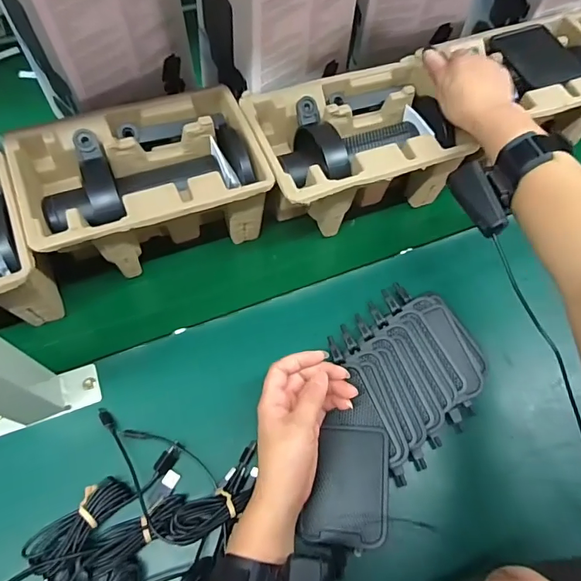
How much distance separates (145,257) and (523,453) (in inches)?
18.15

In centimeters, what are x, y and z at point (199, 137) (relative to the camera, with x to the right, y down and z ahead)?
(-9.4, -15.8, 46.9)

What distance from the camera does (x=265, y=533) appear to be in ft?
1.092

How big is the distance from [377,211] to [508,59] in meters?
0.234

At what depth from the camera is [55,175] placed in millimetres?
467

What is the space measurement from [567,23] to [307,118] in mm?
378

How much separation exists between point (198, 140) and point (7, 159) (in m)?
0.176

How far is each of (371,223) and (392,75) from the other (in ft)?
0.570

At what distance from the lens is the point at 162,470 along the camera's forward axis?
397mm

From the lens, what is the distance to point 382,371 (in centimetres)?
42.7

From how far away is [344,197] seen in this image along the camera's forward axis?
1.532ft

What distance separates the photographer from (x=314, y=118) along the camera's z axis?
49.0 centimetres

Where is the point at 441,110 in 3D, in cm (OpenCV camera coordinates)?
(16.2, -19.2, 47.7)

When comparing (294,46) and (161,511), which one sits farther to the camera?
(294,46)

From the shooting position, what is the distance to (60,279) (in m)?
0.487

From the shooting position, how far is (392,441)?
397mm

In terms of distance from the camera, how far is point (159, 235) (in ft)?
1.687

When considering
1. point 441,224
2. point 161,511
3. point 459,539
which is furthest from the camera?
point 441,224

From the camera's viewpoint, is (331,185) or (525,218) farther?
(331,185)

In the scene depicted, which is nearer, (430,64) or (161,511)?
(161,511)

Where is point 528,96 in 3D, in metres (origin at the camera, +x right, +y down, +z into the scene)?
(0.274, -0.222, 0.510)

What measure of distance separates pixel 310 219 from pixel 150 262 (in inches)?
7.73

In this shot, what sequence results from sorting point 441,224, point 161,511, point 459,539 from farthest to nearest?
point 441,224 → point 459,539 → point 161,511
